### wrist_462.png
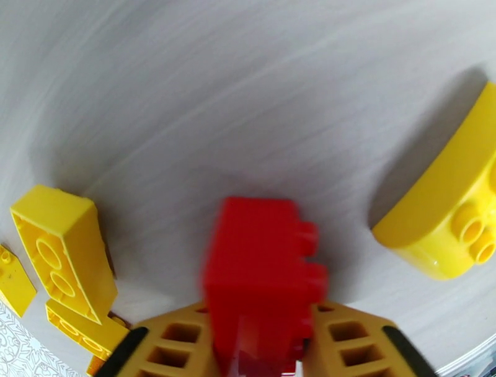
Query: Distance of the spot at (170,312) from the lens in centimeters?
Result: That's 7.0 cm.
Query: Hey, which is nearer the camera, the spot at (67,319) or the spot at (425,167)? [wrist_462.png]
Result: The spot at (425,167) sits closer.
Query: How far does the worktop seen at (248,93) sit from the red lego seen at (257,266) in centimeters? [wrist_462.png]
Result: Just about 3.8 cm.
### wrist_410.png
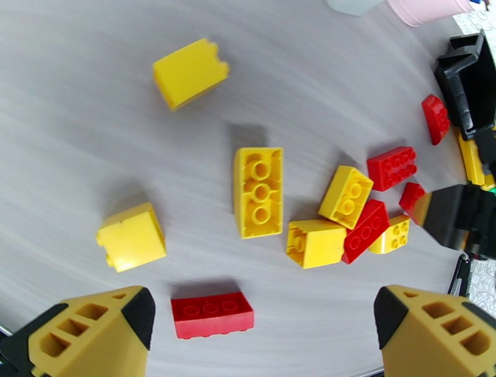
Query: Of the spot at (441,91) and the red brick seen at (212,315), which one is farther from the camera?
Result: I'd go with the spot at (441,91).
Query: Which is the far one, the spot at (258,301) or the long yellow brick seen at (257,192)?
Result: The spot at (258,301), by depth.
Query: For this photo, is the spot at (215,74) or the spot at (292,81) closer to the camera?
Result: the spot at (215,74)
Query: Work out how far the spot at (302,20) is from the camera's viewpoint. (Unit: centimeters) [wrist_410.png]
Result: I'd estimate 20.4 cm.
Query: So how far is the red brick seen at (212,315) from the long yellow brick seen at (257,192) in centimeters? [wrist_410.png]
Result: 10.0 cm or so.
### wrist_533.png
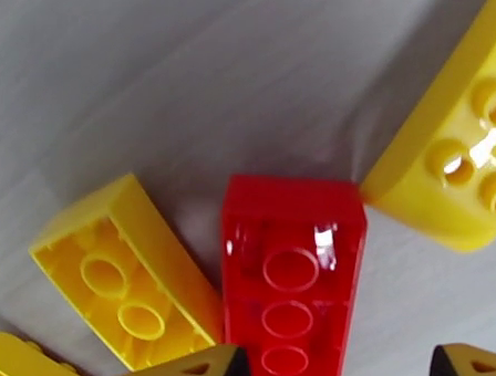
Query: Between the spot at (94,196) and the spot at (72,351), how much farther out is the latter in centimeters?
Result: My estimate is 3.6 cm.
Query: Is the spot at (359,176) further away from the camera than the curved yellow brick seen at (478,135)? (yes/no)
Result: Yes
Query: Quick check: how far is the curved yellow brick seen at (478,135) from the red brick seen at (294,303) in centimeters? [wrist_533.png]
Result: That's roughly 5.7 cm.
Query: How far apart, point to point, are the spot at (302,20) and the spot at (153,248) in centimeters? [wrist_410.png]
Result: That's roughly 22.7 cm.
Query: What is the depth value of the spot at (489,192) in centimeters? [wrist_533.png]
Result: Roughly 9.3 cm from the viewpoint.
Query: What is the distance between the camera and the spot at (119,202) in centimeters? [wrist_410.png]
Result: Depth: 16.9 cm.
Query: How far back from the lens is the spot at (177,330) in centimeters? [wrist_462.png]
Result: About 6.6 cm from the camera.
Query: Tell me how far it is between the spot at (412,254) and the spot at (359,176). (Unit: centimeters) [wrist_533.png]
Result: Roughly 3.0 cm.
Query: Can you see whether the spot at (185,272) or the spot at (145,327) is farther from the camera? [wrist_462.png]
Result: I think the spot at (185,272).
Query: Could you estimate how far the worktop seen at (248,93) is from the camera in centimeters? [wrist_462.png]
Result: The camera is 5.8 cm from the worktop seen at (248,93).
